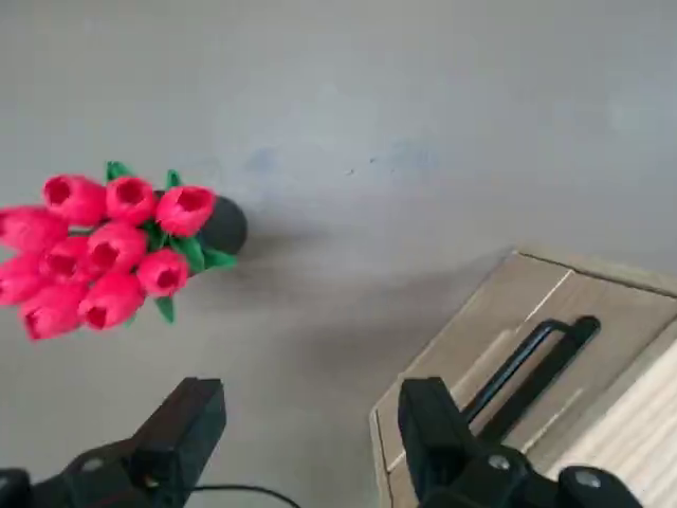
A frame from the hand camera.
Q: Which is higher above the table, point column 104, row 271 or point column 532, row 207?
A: Point column 104, row 271
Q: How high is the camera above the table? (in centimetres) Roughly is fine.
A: 59 cm
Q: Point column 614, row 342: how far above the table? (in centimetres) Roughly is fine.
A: 29 cm
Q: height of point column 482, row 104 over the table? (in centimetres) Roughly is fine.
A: 0 cm
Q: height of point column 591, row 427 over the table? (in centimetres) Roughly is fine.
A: 33 cm
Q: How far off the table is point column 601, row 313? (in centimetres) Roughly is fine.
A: 25 cm
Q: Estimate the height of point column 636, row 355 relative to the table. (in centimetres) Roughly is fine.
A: 31 cm
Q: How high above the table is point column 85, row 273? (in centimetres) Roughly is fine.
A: 33 cm
